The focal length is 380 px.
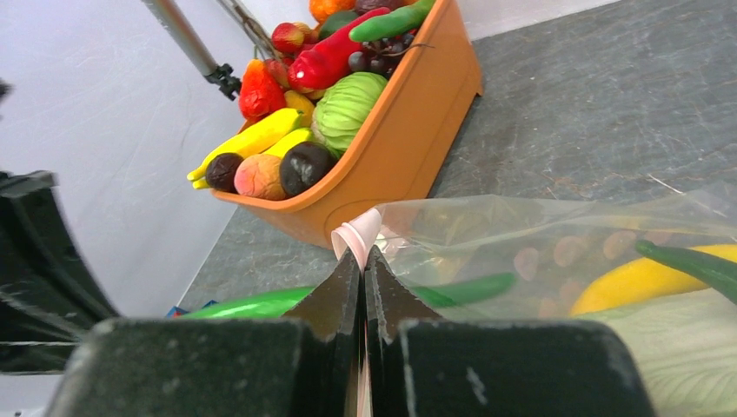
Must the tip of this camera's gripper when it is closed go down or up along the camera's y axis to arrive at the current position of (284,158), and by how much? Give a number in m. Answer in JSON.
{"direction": "up", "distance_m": 0.068}

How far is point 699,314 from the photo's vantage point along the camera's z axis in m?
0.260

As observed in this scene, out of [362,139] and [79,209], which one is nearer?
[362,139]

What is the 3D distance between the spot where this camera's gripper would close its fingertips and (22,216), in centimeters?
17.6

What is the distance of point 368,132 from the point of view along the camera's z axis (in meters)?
0.359

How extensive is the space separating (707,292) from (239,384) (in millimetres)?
351

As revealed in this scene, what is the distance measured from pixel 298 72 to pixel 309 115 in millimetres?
113

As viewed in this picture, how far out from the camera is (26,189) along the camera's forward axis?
0.195m

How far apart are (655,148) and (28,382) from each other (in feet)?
3.116

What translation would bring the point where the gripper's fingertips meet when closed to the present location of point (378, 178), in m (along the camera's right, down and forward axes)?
(0.014, -0.049, 0.240)

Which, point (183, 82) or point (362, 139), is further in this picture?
point (183, 82)

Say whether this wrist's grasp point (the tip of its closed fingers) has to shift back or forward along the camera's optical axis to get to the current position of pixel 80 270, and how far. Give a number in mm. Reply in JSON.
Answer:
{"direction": "forward", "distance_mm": 61}

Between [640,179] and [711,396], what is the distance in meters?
0.193

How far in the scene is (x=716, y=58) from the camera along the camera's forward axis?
378mm

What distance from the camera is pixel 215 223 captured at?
81.9 cm

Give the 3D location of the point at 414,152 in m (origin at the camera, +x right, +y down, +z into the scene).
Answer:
(0.055, -0.065, 0.430)

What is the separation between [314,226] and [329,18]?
1.022ft

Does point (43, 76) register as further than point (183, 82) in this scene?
No

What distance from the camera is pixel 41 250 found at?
0.637ft

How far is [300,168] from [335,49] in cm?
14.2

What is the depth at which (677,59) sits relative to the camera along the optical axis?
402 millimetres

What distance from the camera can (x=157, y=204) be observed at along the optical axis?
29.80 inches

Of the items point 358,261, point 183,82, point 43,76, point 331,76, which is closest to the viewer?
point 358,261

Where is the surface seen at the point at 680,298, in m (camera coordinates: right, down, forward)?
(0.229, 0.065, 0.272)

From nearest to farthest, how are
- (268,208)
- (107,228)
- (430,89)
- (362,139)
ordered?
(362,139), (268,208), (430,89), (107,228)

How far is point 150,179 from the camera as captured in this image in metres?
0.744

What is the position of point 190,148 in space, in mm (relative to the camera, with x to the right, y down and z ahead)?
(-375, -129, 797)
